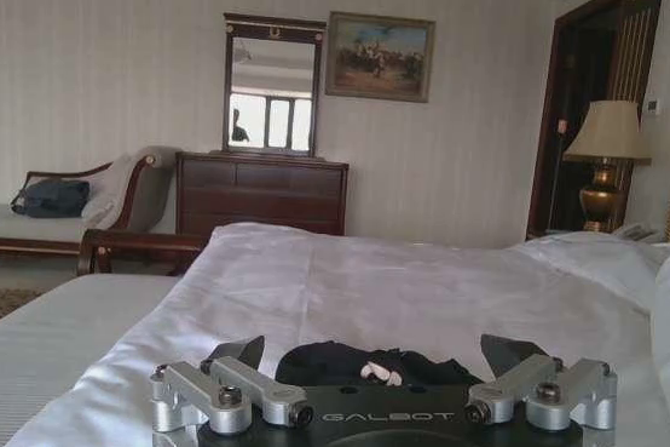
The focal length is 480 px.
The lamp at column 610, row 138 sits 2462 mm from the camera.
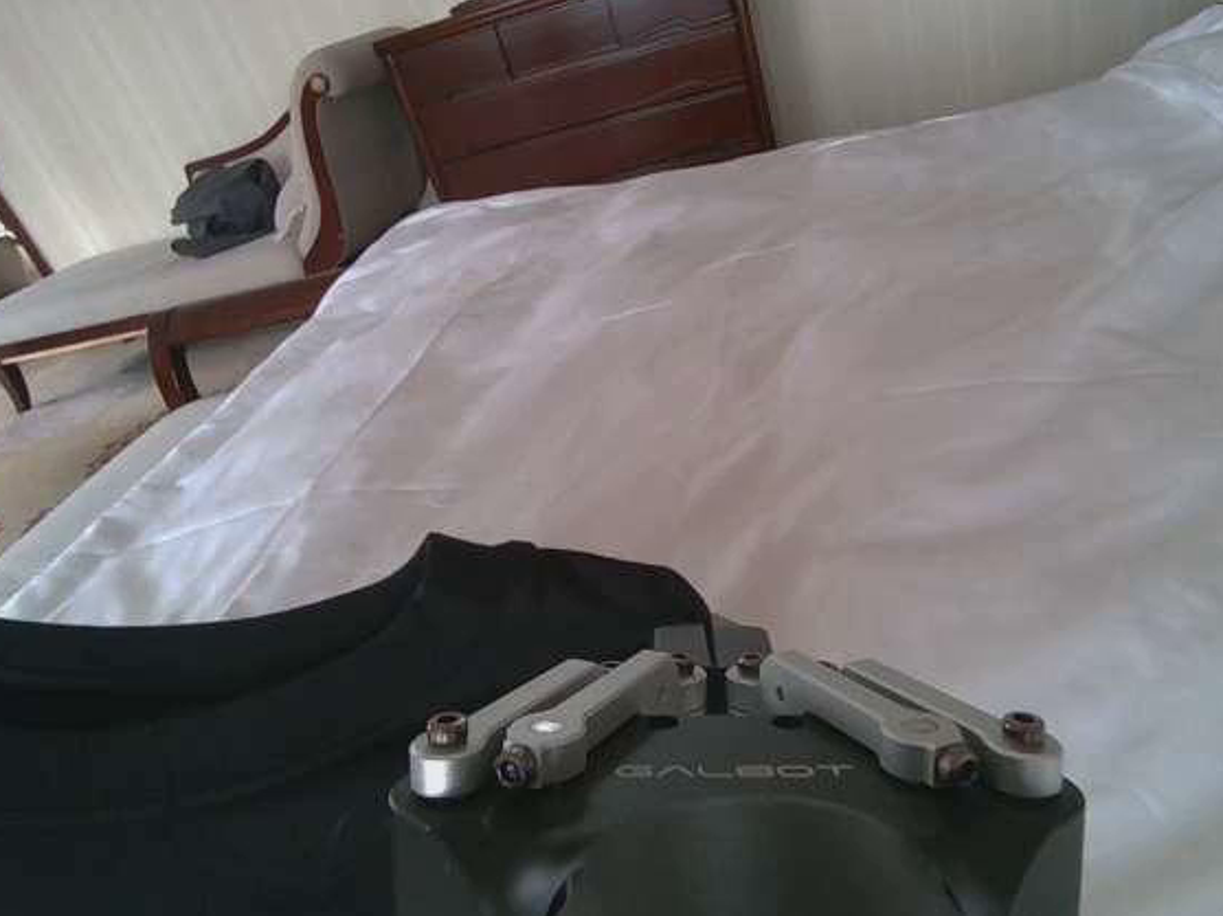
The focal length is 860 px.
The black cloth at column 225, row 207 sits 3002 mm from the camera.
